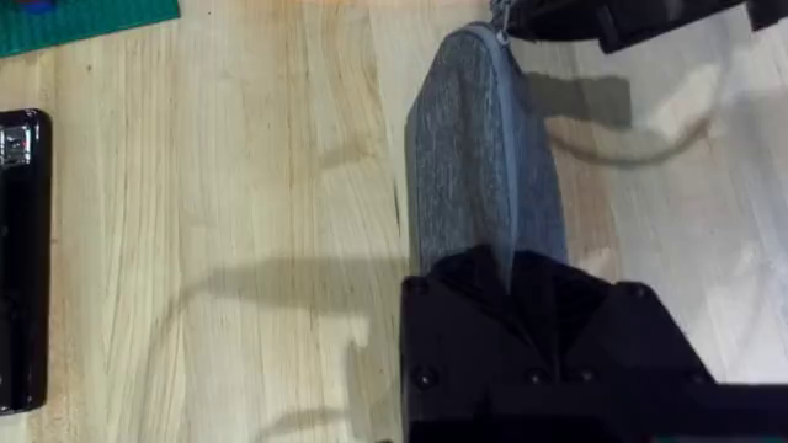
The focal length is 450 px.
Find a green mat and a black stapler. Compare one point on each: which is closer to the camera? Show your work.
Green mat: pixel (85, 22), depth ≈ 30.7 cm
Black stapler: pixel (22, 257), depth ≈ 26.7 cm
Compare the depths: 26.7 < 30.7
Answer: black stapler
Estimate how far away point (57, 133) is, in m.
0.29
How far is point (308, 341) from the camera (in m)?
0.27
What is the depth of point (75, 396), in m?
0.26
